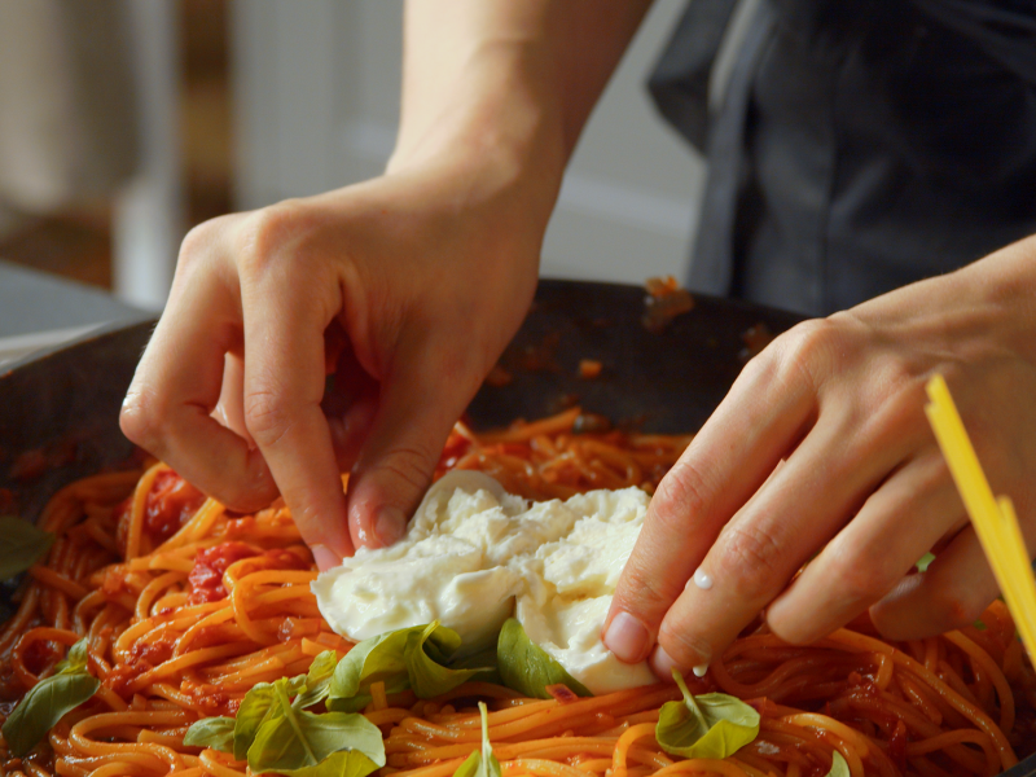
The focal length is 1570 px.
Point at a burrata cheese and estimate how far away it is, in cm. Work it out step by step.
Pixel: (497, 573)
Endpoints: (324, 573), (619, 573)
Apparent size = 619 - 324 = 295 px
Physical size: about 8.6 cm
Depth = focal length * physical size / apparent size = 1570 * 8.6 / 295 = 45.8 cm
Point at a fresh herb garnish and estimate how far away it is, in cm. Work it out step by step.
Pixel: (400, 666)
Endpoints: (330, 684), (491, 667)
Apparent size = sqrt((491 - 330)^2 + (684 - 667)^2) = 162 px
Physical size: about 4.5 cm
Depth = focal length * physical size / apparent size = 1570 * 4.5 / 162 = 43.6 cm
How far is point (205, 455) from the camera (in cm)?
48.6
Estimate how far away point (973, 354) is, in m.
0.40
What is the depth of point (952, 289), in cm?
41.5
